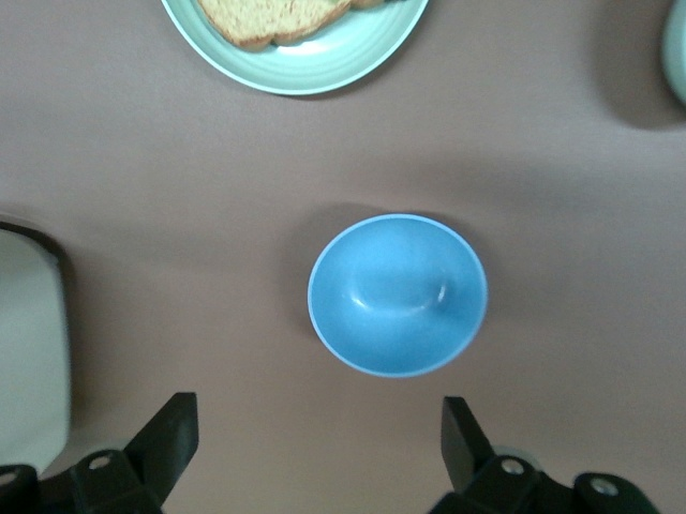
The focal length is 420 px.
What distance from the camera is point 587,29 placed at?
0.988ft

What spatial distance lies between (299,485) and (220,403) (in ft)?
0.42

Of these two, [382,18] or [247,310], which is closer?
[382,18]

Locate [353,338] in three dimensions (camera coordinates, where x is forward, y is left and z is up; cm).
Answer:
(35.4, -0.6, -6.6)

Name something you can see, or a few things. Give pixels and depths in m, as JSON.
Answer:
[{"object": "blue bowl", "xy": [399, 296], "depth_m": 0.365}]

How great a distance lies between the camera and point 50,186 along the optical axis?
355mm

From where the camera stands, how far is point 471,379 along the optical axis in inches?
15.65

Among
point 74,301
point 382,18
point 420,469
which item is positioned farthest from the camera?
point 420,469

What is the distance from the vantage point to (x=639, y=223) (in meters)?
0.34

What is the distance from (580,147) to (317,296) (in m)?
0.24

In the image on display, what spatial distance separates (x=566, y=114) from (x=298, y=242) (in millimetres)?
238

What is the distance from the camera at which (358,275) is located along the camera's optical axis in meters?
0.36

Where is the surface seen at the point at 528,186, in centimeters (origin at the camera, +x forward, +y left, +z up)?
(33.8, -14.9, 6.1)

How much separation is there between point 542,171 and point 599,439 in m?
0.28

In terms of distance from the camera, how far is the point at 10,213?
0.36 metres

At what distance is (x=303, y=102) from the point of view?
32.6 centimetres

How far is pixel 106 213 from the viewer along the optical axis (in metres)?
0.36

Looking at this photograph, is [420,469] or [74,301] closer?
[74,301]
